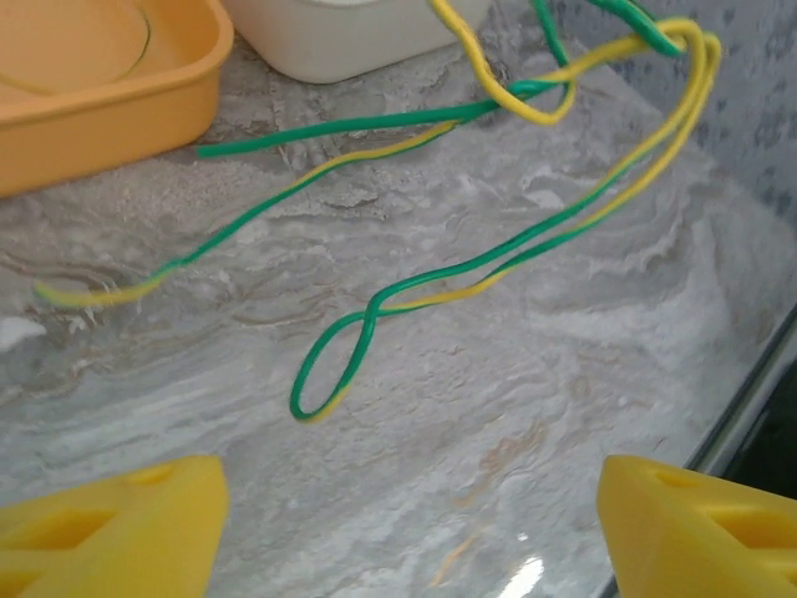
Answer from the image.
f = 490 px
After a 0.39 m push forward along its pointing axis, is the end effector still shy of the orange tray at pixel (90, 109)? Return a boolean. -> false
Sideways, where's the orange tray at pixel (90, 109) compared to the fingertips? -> left 0.162 m
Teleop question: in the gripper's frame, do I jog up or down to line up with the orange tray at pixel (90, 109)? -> up
